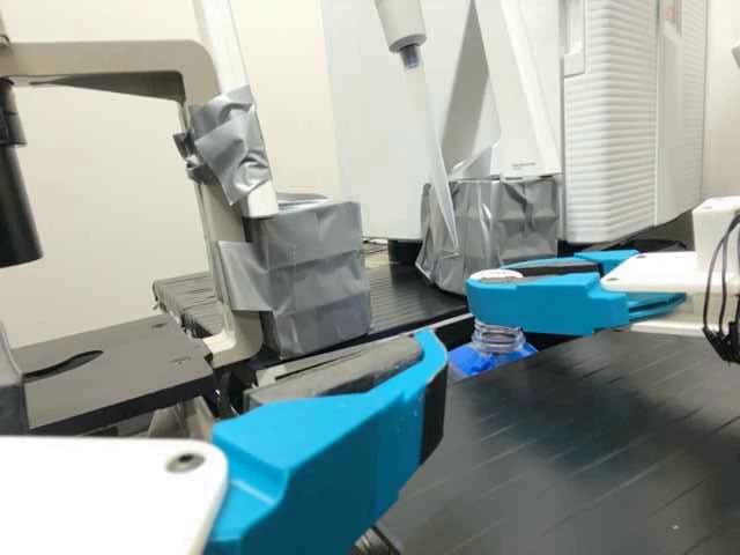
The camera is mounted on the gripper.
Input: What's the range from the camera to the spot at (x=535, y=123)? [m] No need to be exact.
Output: I'd estimate 0.47 metres.
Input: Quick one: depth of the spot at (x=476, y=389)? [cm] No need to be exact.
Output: Somewhere near 30 centimetres.
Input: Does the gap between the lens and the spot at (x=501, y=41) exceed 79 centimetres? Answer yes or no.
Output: No.
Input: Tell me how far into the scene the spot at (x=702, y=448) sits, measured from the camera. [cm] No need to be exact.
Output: Maybe 22 centimetres.
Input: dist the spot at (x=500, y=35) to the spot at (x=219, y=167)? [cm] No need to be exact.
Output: Roughly 30 centimetres.
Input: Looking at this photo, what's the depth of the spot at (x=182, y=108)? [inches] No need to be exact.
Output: It's roughly 14 inches from the lens.
